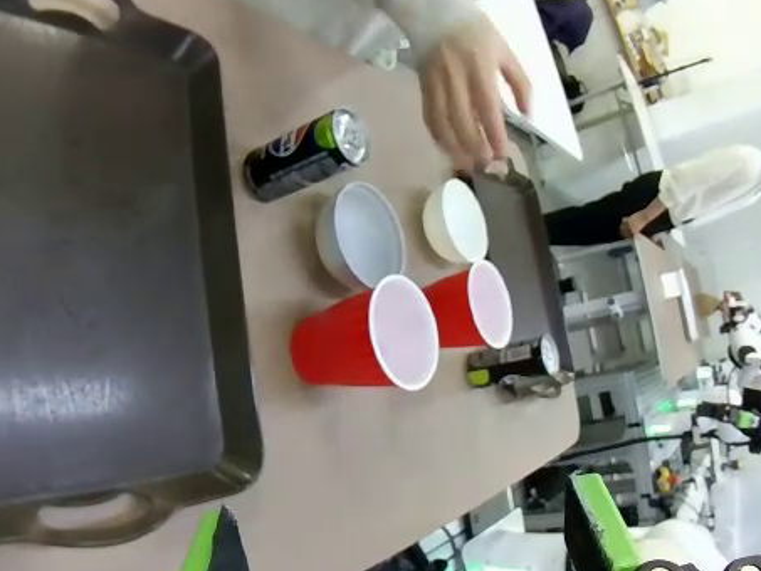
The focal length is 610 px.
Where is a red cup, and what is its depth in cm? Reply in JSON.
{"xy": [370, 340], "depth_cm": 47.9}
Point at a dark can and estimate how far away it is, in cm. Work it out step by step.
Pixel: (330, 145)
Edge pixels: (294, 129), (319, 181)
Size in the image = sqrt((319 - 294)^2 + (181 - 129)^2) = 58 px
Actual size: about 4.9 cm
Depth = focal length * actual size / size in the image = 610 * 4.9 / 58 = 51.5 cm
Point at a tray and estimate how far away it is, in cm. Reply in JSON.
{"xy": [57, 331], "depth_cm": 36.2}
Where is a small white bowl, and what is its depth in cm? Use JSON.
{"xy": [360, 230], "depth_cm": 63.4}
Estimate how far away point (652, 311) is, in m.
2.213
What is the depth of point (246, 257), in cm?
52.1
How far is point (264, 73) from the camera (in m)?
0.596
